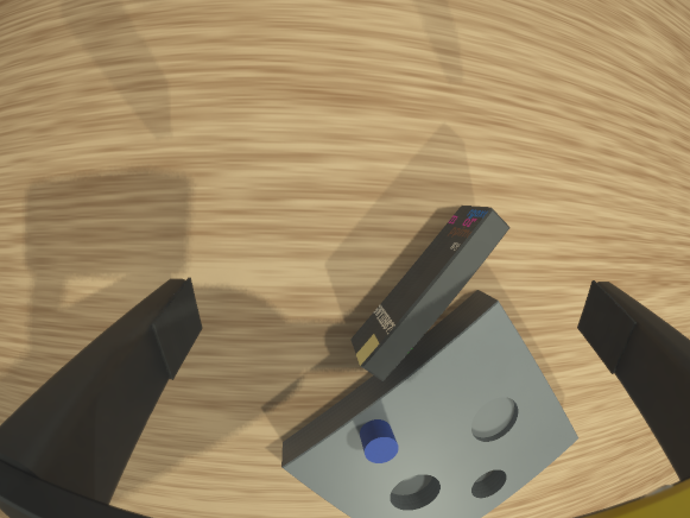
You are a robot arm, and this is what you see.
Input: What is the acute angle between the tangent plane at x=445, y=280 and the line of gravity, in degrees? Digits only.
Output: 89
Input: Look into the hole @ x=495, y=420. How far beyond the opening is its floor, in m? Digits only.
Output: 0.003
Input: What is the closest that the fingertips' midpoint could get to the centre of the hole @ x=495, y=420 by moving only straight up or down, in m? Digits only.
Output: 0.084
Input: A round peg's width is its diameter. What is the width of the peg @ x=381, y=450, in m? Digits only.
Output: 0.013
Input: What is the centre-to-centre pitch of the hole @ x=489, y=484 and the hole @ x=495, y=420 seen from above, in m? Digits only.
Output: 0.040
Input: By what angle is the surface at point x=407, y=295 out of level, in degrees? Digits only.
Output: 90
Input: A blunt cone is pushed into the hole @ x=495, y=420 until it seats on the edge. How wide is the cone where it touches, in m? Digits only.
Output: 0.023
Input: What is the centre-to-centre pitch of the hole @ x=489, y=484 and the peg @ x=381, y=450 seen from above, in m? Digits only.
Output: 0.071
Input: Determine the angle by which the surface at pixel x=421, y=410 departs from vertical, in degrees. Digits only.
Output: 90
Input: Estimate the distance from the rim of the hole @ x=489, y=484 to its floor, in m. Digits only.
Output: 0.012
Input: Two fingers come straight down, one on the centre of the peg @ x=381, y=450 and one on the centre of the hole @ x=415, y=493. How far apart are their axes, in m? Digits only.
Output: 0.043
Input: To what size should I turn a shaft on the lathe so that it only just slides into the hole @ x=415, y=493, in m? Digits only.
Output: 0.024
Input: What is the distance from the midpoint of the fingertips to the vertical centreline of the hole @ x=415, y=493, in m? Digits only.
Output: 0.102
